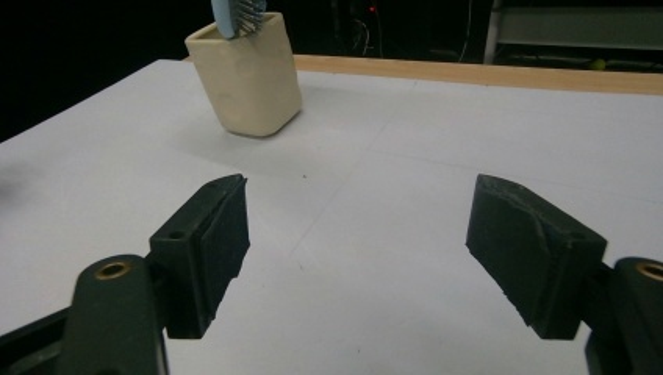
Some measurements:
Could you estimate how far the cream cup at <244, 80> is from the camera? Maybe 322 mm.
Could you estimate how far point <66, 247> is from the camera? Maybe 294 mm.
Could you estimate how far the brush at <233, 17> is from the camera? Maybe 284 mm.
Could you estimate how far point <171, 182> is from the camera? Maybe 342 mm.
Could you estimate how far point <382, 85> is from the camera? Maybe 423 mm.
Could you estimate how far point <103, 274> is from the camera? Maybe 66 mm.
